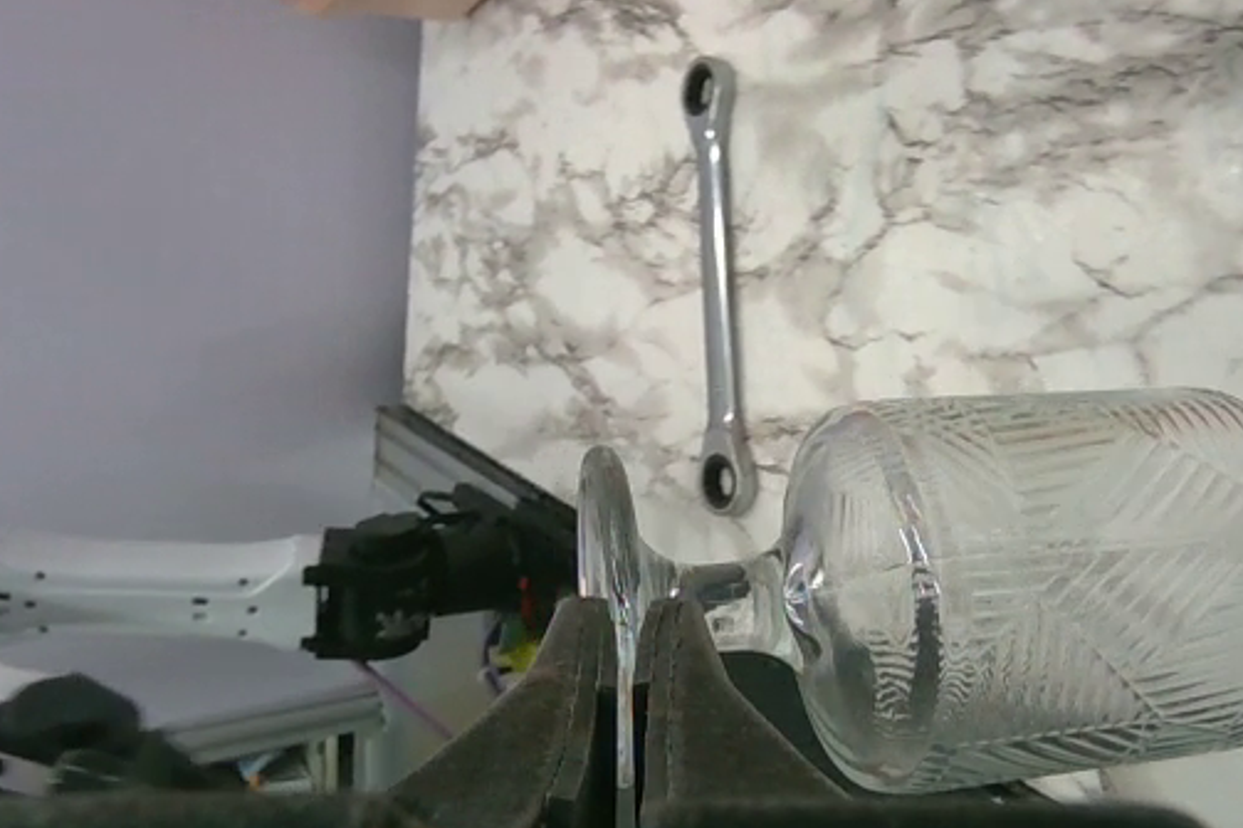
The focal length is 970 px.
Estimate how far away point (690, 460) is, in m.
0.54
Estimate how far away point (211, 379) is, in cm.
82.3
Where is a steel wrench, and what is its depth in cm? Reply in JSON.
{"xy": [710, 77], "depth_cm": 49.5}
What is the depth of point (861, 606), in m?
0.15
